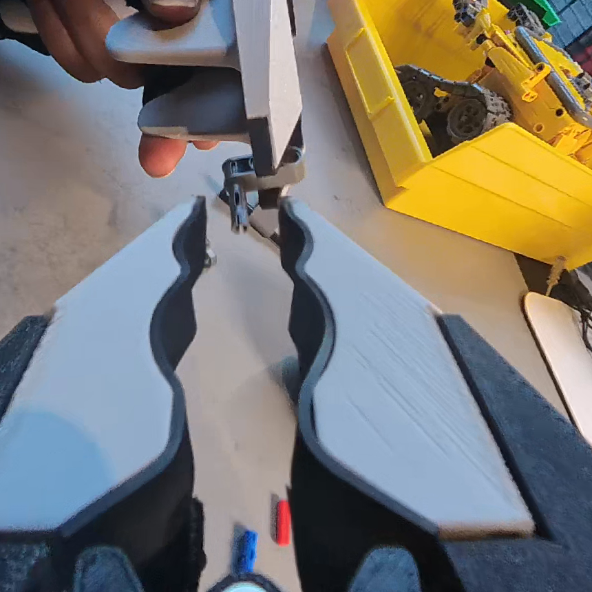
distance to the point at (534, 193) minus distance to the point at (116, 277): 30.7cm.
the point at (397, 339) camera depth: 9.2cm.
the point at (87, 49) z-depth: 20.4cm.
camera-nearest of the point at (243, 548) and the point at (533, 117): The point at (243, 548).
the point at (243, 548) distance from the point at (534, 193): 32.1cm.
